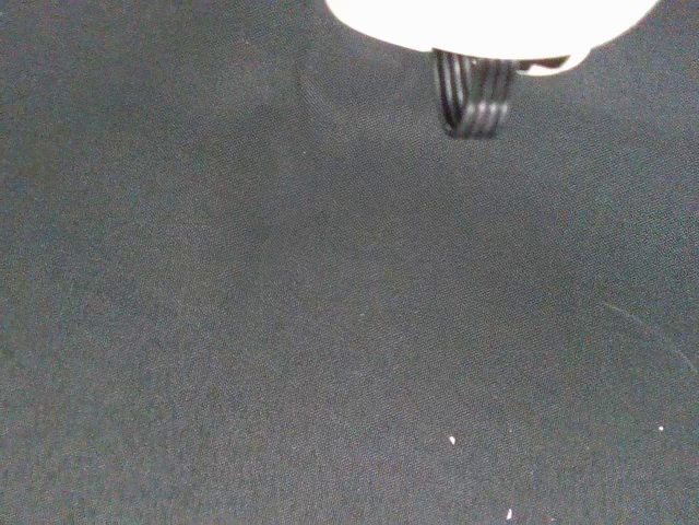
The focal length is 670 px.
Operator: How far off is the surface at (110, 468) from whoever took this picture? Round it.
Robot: about 22 centimeters
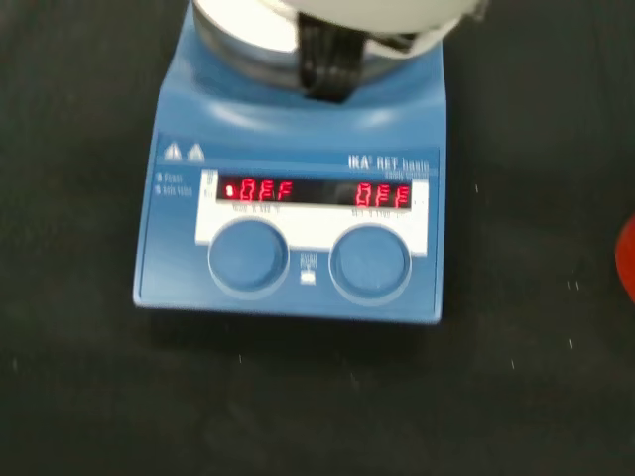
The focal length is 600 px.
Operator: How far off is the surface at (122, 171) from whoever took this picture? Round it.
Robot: about 38 centimeters
